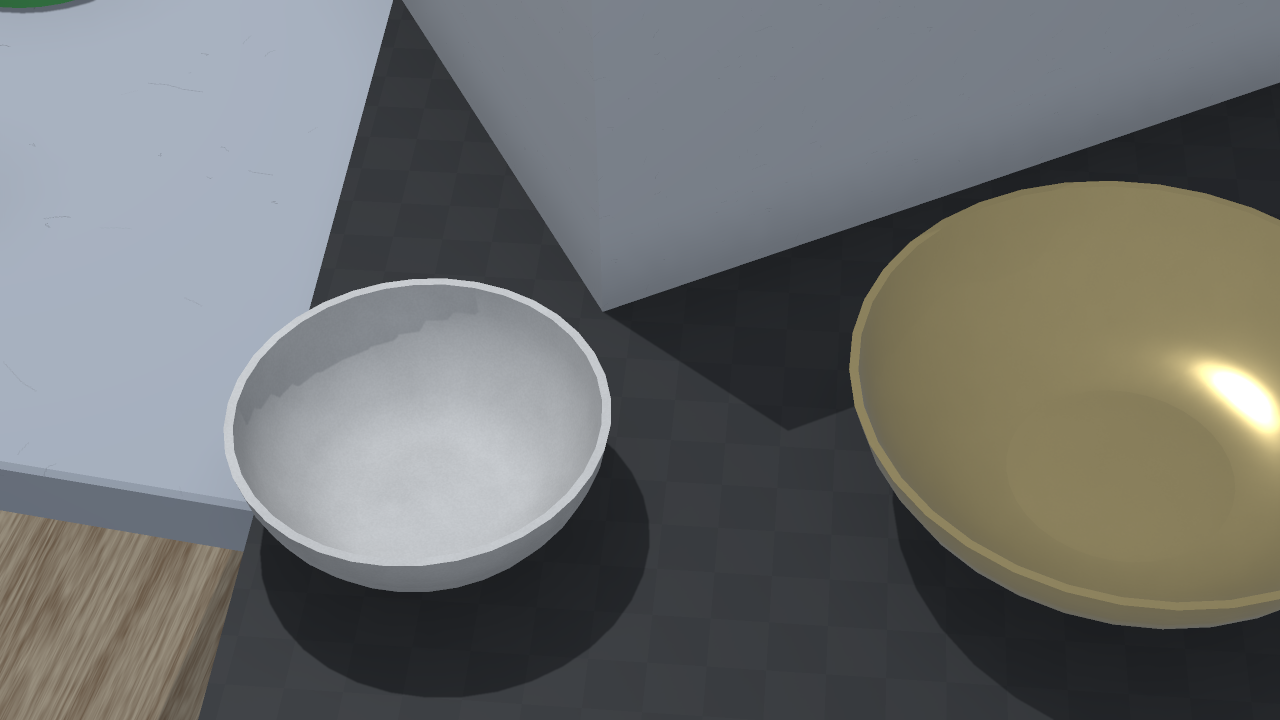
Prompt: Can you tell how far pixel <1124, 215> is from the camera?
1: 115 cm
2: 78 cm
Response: 2

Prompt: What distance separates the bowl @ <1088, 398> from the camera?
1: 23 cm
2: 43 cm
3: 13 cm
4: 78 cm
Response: 4

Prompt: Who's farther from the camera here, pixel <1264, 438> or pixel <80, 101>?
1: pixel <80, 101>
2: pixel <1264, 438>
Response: 1

